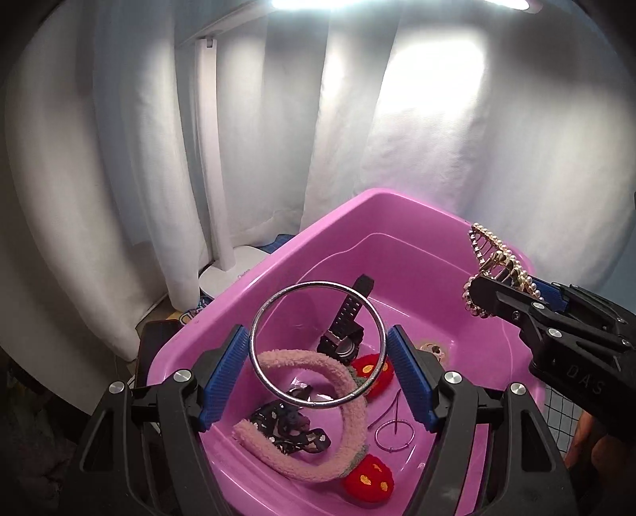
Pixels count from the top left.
> How far is the point at (347, 388) from me, looking through this camera?
A. 83 centimeters
B. 46 centimeters
C. 149 centimeters
D. 26 centimeters
D
> Camera distance of the point at (442, 83)?
A. 38 centimeters
B. 19 centimeters
B
> Give me the depth of the point at (402, 457).
A. 22 centimeters
B. 12 centimeters
A
> How far is the point at (308, 220) from where the picture was taken?
A. 41 centimeters
B. 156 centimeters
C. 80 centimeters
A
> Camera distance of the point at (426, 380)?
A. 11 centimeters
B. 3 centimeters
C. 7 centimeters
D. 5 centimeters
C
> Work out how far the point at (311, 95) is from the camera's viewpoint.
A. 109 centimeters
B. 201 centimeters
C. 32 centimeters
D. 60 centimeters
C
